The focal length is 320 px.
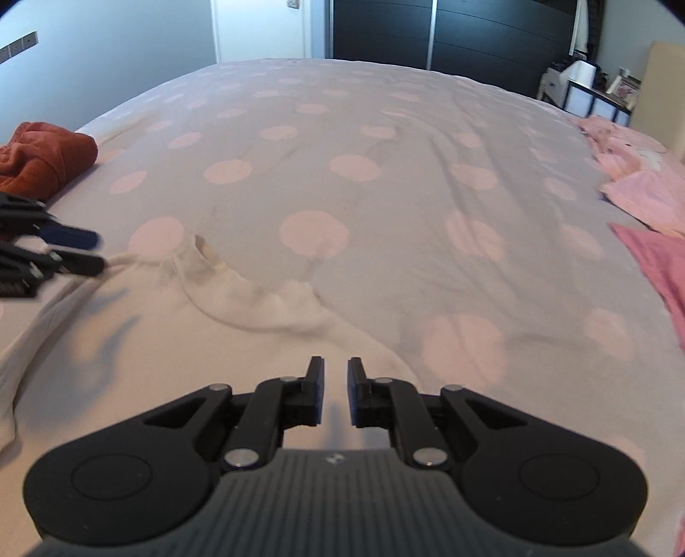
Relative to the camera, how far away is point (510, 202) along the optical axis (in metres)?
0.380

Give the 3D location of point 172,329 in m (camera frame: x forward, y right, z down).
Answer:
(0.243, -0.137, 0.034)

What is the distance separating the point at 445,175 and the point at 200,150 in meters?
0.391

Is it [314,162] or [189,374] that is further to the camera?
[314,162]

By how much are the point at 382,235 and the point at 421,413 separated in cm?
26.4

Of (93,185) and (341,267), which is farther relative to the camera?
(93,185)

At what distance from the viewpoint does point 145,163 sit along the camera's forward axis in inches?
17.77

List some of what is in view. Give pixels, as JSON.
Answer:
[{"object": "rust-red cloth", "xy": [43, 154]}]

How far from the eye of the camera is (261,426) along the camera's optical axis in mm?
68

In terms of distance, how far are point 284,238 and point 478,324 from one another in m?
0.202

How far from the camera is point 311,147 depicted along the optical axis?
0.465 metres

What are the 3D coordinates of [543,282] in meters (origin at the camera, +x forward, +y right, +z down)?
(0.284, 0.216, -0.006)

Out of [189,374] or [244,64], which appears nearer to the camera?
[189,374]

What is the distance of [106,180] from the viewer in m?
0.424

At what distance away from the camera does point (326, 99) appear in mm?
652

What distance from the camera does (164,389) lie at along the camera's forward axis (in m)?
0.207

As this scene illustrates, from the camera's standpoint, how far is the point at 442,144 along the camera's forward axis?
0.488m

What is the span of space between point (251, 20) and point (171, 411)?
2.681 metres
